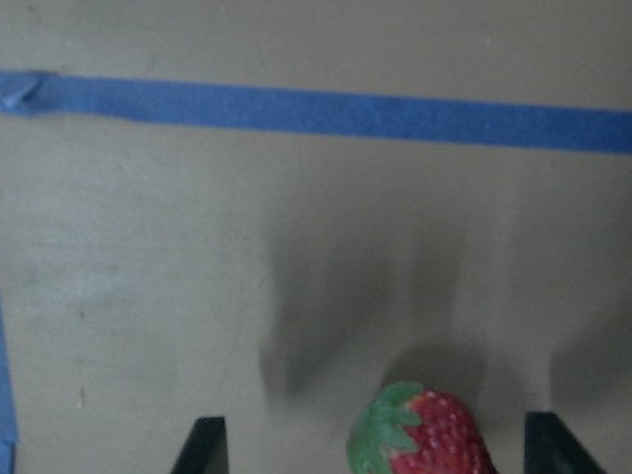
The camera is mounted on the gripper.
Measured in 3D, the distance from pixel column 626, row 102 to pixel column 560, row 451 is 8.0cm.
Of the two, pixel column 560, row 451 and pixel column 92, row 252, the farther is pixel column 92, row 252.
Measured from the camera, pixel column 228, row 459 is 17.1cm away.
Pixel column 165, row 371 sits 16.3cm from the camera.
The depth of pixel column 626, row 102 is 13.1cm.
